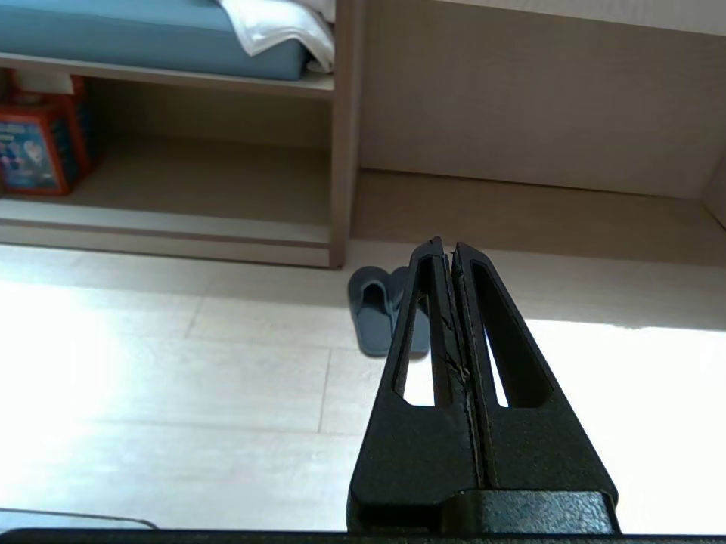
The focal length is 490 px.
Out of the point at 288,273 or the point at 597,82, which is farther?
the point at 597,82

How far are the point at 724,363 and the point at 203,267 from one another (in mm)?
1194

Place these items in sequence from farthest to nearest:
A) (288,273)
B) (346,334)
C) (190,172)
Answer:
1. (190,172)
2. (288,273)
3. (346,334)

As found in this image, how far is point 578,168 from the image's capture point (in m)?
1.535

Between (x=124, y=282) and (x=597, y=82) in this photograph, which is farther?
(x=597, y=82)

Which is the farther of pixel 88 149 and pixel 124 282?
pixel 88 149

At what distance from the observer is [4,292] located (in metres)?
1.069

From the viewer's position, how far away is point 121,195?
4.081 ft

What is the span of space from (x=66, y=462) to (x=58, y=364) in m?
0.216

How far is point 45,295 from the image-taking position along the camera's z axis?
1071 millimetres

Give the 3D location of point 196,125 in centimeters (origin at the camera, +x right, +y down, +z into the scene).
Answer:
(-49.2, -43.6, 150.0)

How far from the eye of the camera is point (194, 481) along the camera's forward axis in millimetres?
767

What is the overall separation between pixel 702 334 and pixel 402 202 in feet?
2.783

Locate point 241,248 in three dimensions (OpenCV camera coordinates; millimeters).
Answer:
(-278, -56, 1161)

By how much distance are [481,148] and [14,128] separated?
3.944 ft

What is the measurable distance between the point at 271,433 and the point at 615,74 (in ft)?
4.376

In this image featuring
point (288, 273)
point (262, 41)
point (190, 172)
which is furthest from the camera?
point (190, 172)

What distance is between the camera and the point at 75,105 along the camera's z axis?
4.065 ft

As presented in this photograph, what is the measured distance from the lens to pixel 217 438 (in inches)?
32.50

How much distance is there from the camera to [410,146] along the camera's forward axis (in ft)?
5.056

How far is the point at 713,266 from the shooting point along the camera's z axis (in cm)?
127.2

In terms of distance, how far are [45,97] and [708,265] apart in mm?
1744

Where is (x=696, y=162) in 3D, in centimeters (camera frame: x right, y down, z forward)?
(109.0, -35.9, 148.8)
